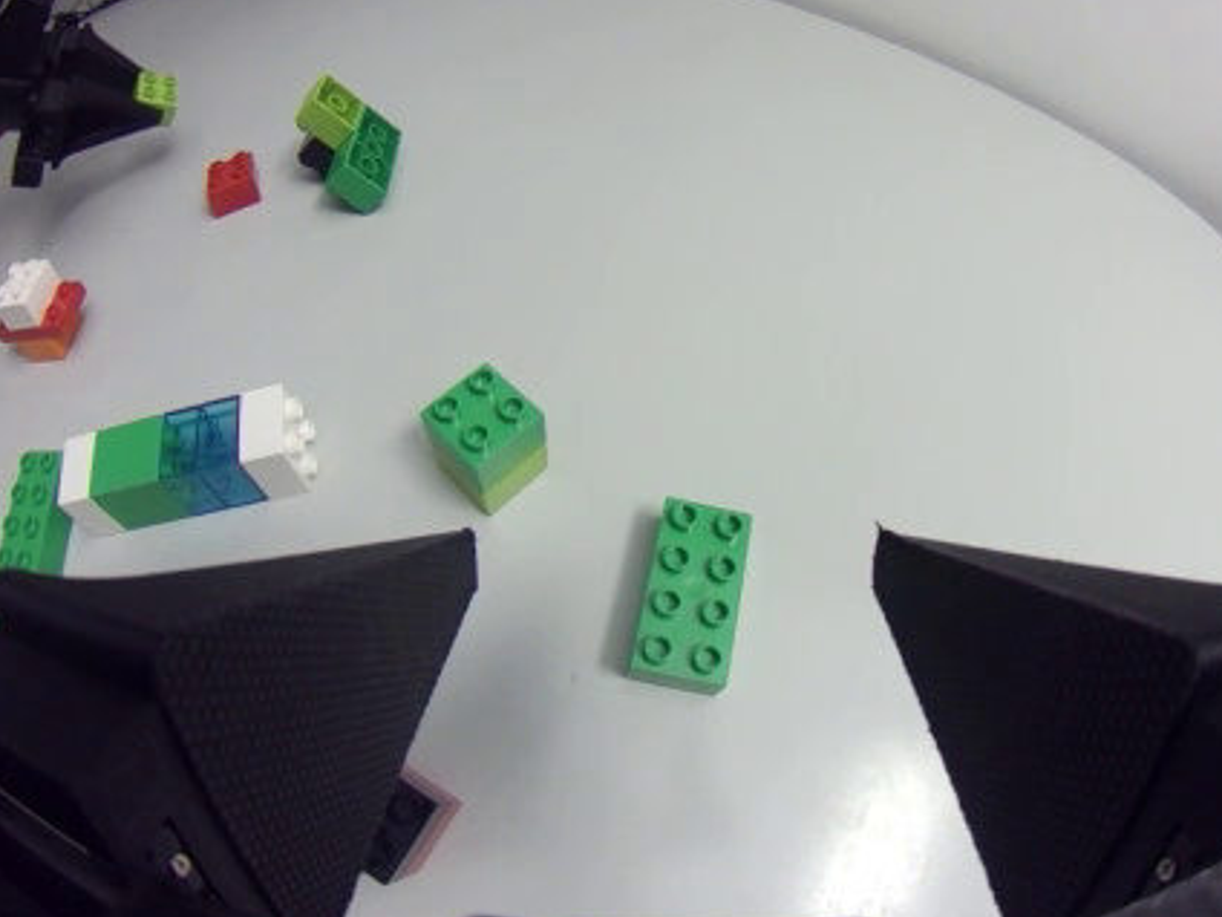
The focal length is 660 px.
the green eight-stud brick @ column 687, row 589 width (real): 0.031 metres
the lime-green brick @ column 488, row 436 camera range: 0.207 metres
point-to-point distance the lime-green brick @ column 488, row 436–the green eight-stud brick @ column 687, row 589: 0.082 metres
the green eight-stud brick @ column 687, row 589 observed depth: 0.208 metres
